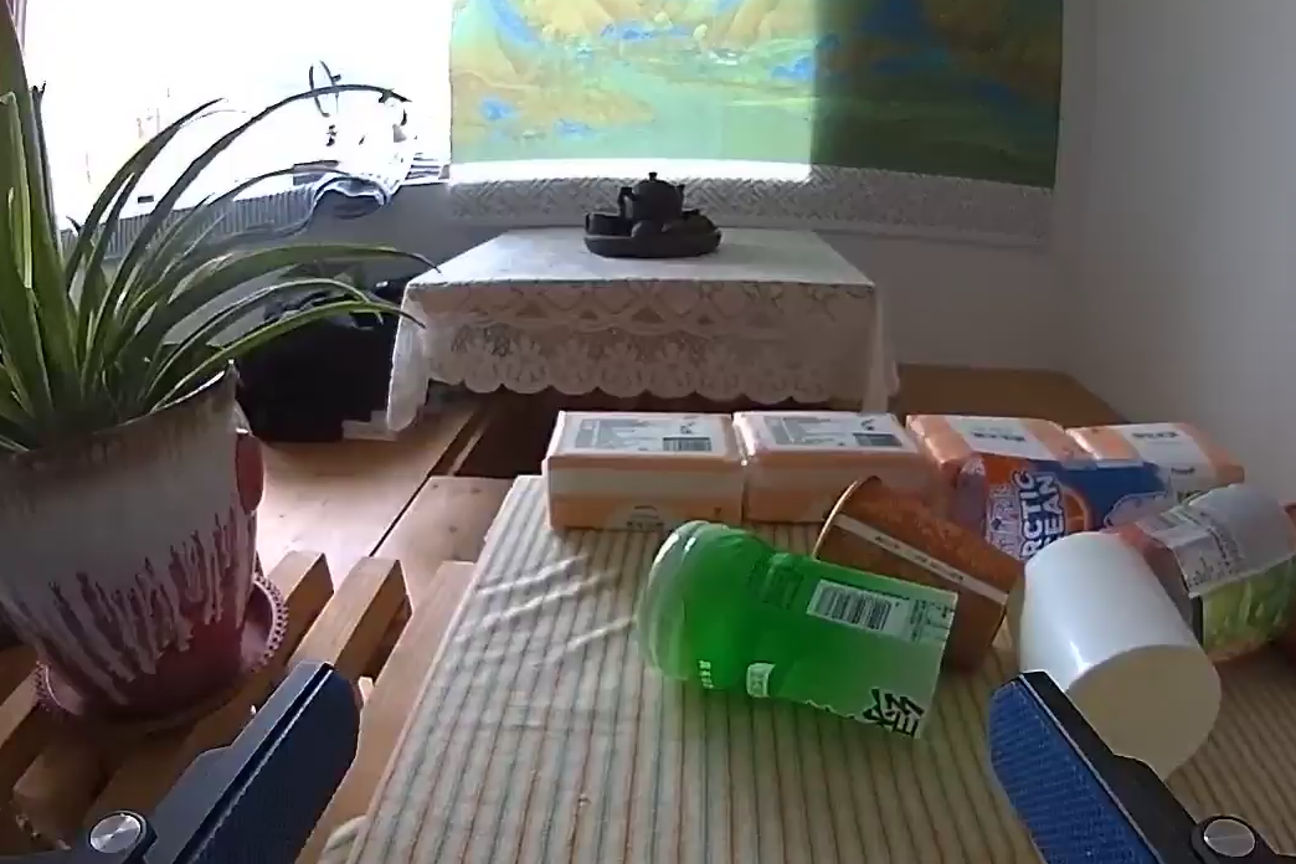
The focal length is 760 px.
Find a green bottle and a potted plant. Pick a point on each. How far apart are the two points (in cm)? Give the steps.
Green bottle: pixel (757, 618), depth: about 27.7 cm
Potted plant: pixel (116, 355), depth: about 25.8 cm
Gap across the image: about 28.6 cm
Depth gap = 27.7 - 25.8 = 1.9 cm
Straight-line distance = sqrt(gap across the image^2 + depth gap^2) = sqrt(28.6^2 + 1.9^2) = 28.7 cm
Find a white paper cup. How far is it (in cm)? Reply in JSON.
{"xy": [1109, 636], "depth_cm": 23.0}
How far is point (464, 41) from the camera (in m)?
1.58
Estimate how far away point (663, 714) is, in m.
0.30
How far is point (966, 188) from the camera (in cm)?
167.0
